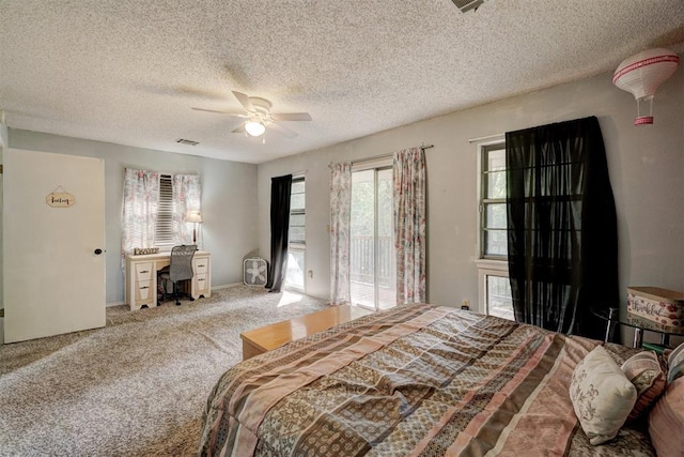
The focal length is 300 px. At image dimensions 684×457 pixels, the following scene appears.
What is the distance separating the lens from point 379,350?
1603 mm

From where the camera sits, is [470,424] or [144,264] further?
[144,264]

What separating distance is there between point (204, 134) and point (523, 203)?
396cm

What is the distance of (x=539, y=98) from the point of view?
274 centimetres

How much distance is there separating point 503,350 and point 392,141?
2938mm

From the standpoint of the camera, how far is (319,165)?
16.3ft

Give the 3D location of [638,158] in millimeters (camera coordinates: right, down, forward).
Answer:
(2268, -531, 2287)

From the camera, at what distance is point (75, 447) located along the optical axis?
68.6 inches

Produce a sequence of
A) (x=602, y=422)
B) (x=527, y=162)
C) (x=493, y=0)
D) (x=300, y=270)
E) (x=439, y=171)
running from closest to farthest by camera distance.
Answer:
(x=602, y=422) → (x=493, y=0) → (x=527, y=162) → (x=439, y=171) → (x=300, y=270)

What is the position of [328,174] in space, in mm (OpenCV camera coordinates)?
(-214, -858, 4801)

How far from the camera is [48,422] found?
1954 millimetres

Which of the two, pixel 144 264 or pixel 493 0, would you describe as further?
pixel 144 264

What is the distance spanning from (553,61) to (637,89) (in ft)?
1.88

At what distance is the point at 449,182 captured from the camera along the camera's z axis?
11.1ft

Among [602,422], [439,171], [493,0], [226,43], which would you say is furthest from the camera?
[439,171]

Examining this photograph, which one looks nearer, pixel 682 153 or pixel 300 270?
pixel 682 153

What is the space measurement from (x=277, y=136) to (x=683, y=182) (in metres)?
4.05

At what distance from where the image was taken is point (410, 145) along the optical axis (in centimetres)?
372

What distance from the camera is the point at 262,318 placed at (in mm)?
4004

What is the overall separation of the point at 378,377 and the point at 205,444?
2.55 ft

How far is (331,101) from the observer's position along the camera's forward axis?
300 cm

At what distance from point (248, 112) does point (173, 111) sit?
1.10m

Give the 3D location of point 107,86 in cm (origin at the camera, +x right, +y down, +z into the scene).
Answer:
(-209, -127, 266)
